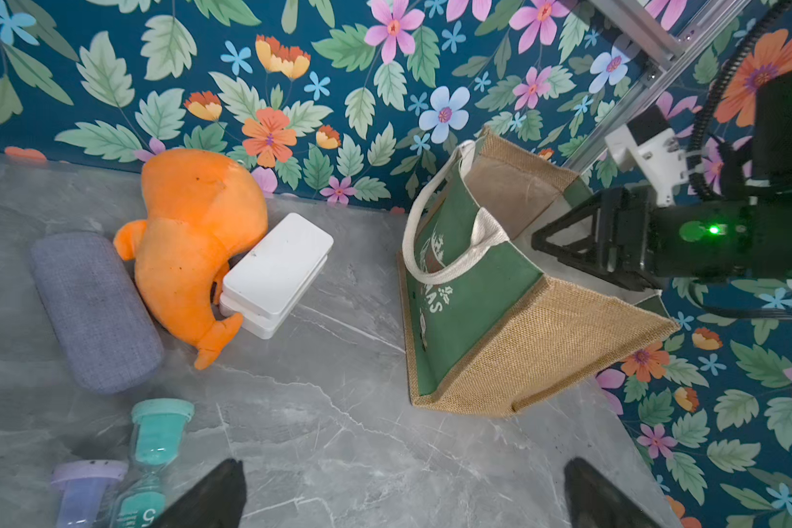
1. Tell me the horizontal and vertical moves to align the end effector with the orange plush toy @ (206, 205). (in mm) Roughly is fine.
Left by 205 mm / up by 9 mm.
2. Looking at this frame, how far are the fingertips from the grey fabric roll? (in mm) Roughly is fine.
312 mm.
3. How much space is there between your fingertips and the canvas bag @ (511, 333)? (in mm) Roughly is fine.
231 mm.
